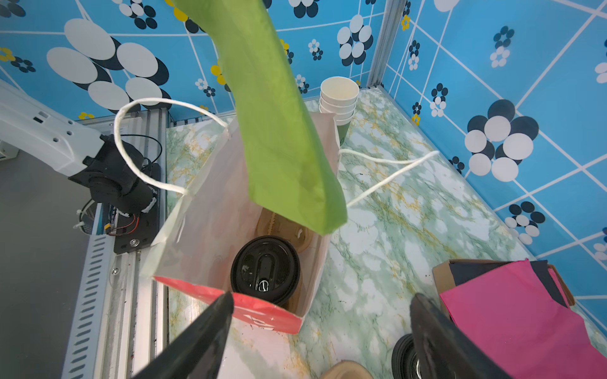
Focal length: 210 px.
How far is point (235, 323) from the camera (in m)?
0.35
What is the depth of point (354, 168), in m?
0.56
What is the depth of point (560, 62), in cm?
38.1
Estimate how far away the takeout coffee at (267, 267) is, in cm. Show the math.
True span ≈ 8.8 cm
Endpoints: (235, 257), (299, 278)
Span in the image = √((299 − 235)² + (278 − 257)²) = 67 px
Distance from the camera = focal length × true span ÷ span in the image = 210 × 8.8 ÷ 67 = 27.6 cm
